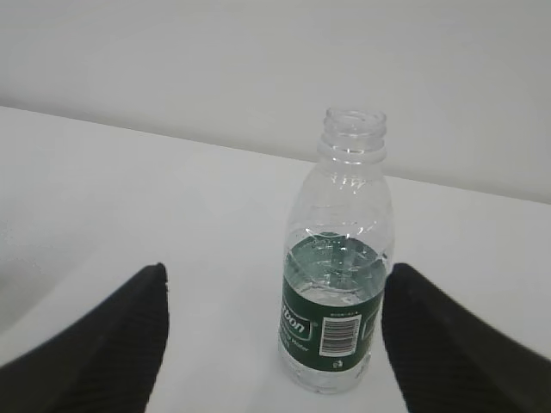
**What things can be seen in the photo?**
A clear plastic bottle and two dark gripper fingers

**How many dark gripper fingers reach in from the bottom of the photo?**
Two

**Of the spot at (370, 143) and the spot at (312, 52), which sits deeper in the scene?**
spot at (312, 52)

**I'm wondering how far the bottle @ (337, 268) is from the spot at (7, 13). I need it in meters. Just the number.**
0.584

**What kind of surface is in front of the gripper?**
It is a plain white, flat surface with a pale wall behind it.

